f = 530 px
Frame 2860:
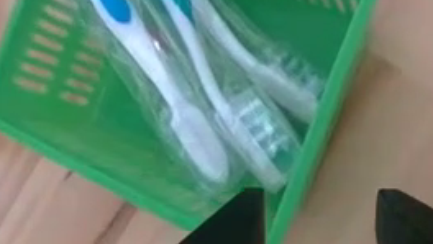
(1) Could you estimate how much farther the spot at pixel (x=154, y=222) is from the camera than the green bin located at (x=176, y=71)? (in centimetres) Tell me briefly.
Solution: 5.3 cm farther.
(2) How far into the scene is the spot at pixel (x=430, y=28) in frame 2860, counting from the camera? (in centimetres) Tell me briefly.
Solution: It's about 21.5 cm away.
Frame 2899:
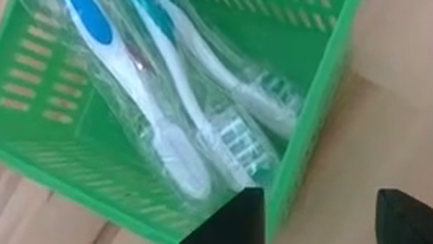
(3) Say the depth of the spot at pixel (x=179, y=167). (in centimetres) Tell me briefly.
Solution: It's roughly 20.9 cm from the lens.
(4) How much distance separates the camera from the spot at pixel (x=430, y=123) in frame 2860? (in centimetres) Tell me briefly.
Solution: That's 20.9 cm.
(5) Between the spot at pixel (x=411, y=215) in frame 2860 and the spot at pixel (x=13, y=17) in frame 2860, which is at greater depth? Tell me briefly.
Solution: the spot at pixel (x=13, y=17) in frame 2860
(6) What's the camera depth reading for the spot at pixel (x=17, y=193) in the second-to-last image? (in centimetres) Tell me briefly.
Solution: It's 30.3 cm away.
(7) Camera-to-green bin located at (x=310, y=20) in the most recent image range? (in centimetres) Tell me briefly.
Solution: Looks like 22.2 cm.
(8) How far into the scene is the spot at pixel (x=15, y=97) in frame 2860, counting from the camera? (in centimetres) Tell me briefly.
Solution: 25.0 cm, roughly.
